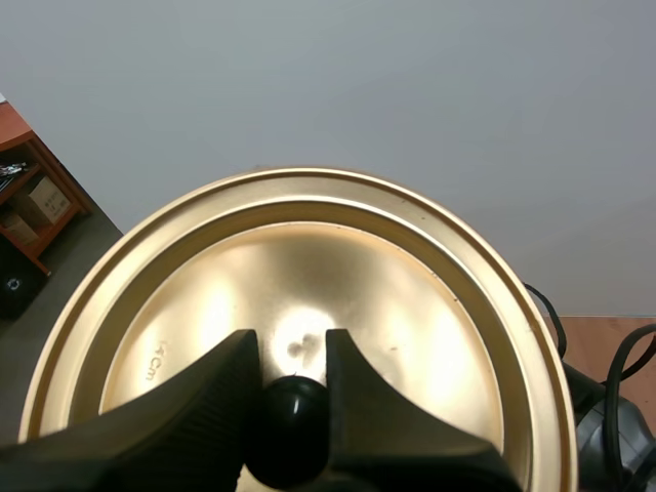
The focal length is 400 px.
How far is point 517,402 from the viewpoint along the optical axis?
0.124 metres

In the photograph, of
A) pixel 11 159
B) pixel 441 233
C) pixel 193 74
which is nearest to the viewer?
pixel 441 233

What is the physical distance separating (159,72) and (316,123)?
0.158 m

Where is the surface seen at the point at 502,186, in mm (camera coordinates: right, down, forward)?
(180, -63, 427)

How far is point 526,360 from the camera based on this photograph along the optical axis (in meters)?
0.124

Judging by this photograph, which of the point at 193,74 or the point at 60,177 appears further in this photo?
the point at 60,177

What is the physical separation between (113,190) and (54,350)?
1.458 feet

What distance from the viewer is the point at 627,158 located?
384 mm

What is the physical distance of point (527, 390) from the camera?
121 millimetres

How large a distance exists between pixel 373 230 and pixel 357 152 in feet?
0.947

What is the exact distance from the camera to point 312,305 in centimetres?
14.7

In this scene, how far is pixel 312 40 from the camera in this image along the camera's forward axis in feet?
1.128

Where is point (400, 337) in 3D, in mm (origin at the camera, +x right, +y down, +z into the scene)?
(23, 33, 141)

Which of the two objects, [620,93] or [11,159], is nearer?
[620,93]

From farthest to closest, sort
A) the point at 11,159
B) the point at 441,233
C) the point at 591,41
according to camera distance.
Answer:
the point at 11,159, the point at 591,41, the point at 441,233

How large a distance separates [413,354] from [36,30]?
1.467 ft

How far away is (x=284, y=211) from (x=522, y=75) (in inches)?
11.67

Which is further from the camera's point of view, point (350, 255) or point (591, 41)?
point (591, 41)

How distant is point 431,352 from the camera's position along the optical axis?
0.138 metres

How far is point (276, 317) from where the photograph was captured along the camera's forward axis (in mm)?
146

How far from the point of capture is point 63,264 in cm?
221.5

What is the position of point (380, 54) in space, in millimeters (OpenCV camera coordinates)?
(40, -166, 345)

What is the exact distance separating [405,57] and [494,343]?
290mm
